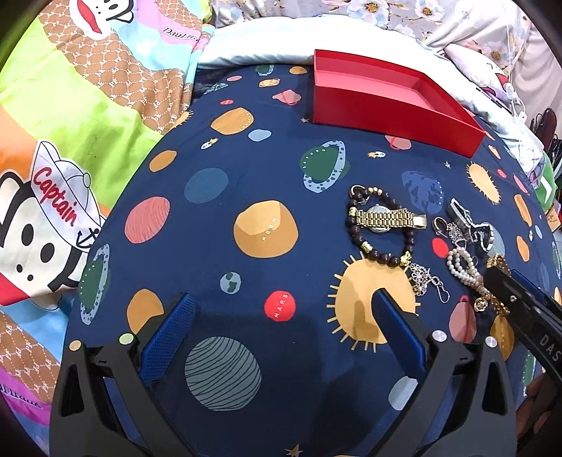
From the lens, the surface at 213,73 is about 364 mm away.
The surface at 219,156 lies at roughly 199 mm from the camera.
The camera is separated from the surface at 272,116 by 237 mm.
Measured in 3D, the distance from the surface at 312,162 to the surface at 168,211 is 135 mm.
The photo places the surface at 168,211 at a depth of 165 mm.
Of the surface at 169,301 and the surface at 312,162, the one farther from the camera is the surface at 312,162.
